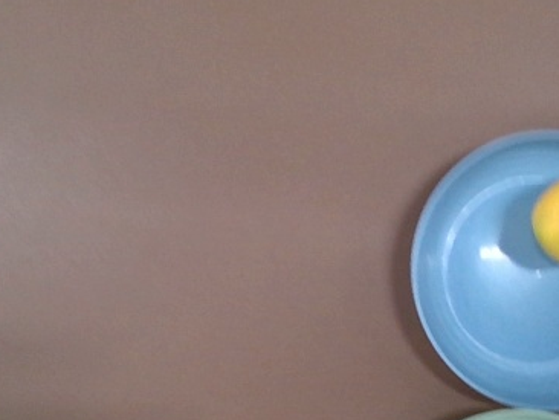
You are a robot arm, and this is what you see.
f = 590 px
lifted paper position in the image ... Not in frame
the spot at (142, 58) observed depth ... 0.453 m
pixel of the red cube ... Can't see any red cube
range the spot at (275, 118) to the spot at (495, 110) ... 0.165 m
blue plate (x, y) ... (495, 313)
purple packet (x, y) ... Not in view
